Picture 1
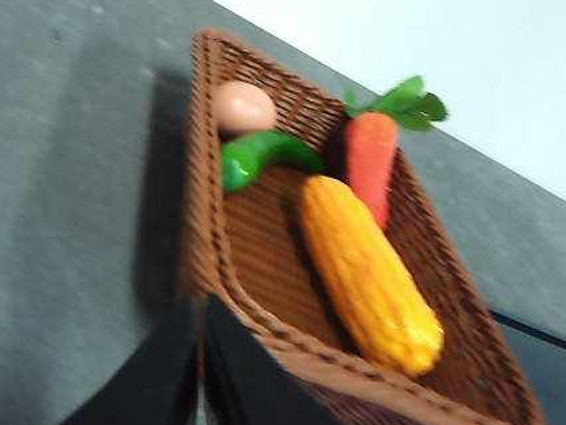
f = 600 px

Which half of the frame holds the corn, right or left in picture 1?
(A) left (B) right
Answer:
(B)
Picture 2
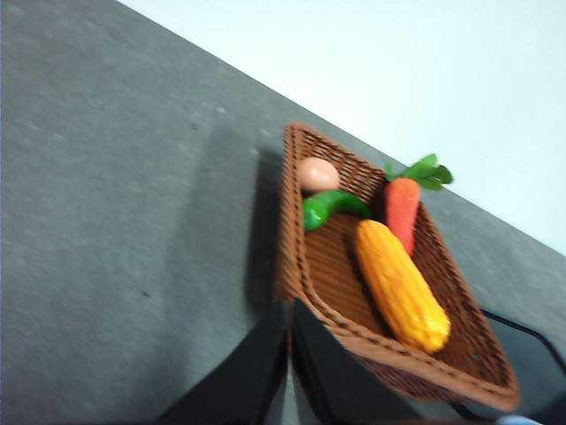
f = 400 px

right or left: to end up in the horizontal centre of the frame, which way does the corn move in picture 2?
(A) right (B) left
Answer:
(B)
